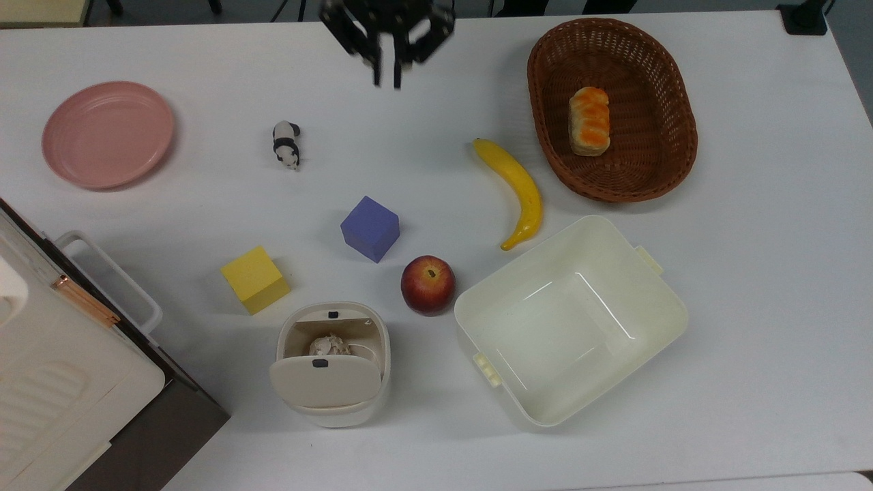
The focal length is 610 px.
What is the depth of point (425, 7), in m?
0.563
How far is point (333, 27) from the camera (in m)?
0.594
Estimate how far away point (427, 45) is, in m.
0.600
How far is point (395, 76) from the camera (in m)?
0.644
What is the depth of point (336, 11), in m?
0.586
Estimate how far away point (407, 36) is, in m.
0.607
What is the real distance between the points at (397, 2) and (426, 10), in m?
0.042
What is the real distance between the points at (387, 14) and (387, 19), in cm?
0.6
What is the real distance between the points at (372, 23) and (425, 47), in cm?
5.8
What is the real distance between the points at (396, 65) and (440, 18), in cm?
7.4
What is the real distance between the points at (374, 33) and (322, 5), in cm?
5.4
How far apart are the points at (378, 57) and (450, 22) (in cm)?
9.7
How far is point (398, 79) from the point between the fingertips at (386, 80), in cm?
2.0
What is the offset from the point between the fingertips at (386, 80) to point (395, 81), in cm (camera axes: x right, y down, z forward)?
1.1, 0.6, -1.6
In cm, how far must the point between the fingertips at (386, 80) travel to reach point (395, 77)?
2.5
